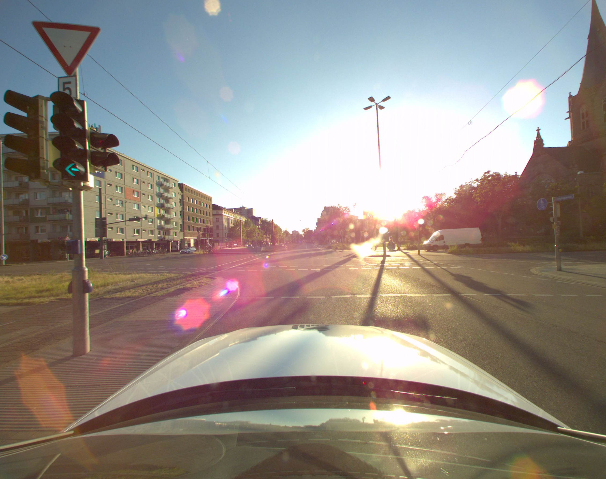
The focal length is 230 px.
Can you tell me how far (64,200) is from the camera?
36391 millimetres

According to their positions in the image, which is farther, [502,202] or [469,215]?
[469,215]

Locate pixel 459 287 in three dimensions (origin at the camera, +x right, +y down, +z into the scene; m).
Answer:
(4.80, 1.53, 7.14)

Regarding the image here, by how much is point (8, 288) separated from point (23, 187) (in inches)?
1859

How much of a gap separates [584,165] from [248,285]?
89.5 metres

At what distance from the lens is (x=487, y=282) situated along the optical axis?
8.09m

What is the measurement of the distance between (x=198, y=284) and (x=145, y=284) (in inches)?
99.7

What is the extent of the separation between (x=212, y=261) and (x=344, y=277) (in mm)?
14103

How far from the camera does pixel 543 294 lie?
6.20 m

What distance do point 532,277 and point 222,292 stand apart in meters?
11.7

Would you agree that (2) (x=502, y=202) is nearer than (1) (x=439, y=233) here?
No

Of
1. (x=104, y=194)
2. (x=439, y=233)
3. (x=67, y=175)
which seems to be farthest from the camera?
(x=104, y=194)

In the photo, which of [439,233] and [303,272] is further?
[439,233]

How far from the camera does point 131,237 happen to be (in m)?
48.6

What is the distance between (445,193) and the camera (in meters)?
79.8

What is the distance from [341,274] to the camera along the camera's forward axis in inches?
403

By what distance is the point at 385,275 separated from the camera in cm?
983

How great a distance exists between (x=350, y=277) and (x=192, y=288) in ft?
19.4

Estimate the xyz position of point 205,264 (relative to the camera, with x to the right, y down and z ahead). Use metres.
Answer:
(-7.67, 1.96, 17.12)

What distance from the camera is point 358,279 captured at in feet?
29.6

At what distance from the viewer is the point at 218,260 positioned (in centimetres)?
2119

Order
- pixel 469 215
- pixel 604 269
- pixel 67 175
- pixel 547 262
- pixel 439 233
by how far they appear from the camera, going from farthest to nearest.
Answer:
pixel 469 215 > pixel 439 233 > pixel 547 262 > pixel 604 269 > pixel 67 175

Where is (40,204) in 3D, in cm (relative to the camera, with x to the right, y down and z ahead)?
(-4421, -555, 3754)
